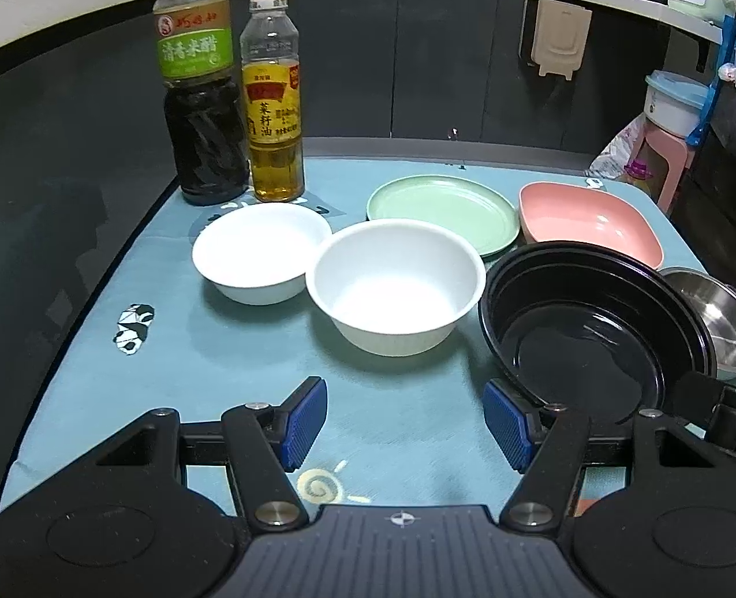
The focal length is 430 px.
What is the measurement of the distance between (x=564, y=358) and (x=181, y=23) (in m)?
0.402

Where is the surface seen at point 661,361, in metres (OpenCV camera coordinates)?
(0.206, 0.046, 0.253)

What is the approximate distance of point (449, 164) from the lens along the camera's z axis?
1.571 ft

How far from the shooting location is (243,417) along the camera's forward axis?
9.7 cm

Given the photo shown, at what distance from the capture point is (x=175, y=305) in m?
0.312

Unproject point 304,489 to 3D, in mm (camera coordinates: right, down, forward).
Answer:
(-35, 100, 212)

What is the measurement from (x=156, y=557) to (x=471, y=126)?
63.31 inches

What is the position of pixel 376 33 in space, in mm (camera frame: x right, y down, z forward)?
(12, -875, 1243)

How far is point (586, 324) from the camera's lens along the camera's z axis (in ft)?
0.960

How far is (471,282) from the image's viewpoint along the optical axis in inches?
10.74

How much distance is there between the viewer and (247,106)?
1.166 ft

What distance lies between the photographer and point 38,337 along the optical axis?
0.350 meters

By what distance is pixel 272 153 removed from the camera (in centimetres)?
38.2

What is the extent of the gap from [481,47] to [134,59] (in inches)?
46.01

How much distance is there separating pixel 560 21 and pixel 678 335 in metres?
1.262

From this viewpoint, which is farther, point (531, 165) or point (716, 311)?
point (531, 165)

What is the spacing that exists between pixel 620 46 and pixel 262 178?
58.01 inches

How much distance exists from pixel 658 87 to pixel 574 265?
97.0 centimetres

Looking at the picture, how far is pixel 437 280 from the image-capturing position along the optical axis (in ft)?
0.988

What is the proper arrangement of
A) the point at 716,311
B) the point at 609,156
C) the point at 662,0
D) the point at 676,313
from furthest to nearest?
the point at 609,156 → the point at 662,0 → the point at 716,311 → the point at 676,313

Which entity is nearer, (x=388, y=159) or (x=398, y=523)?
(x=398, y=523)

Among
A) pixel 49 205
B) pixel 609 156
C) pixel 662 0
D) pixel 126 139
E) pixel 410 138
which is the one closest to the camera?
pixel 49 205

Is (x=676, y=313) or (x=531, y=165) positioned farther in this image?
(x=531, y=165)
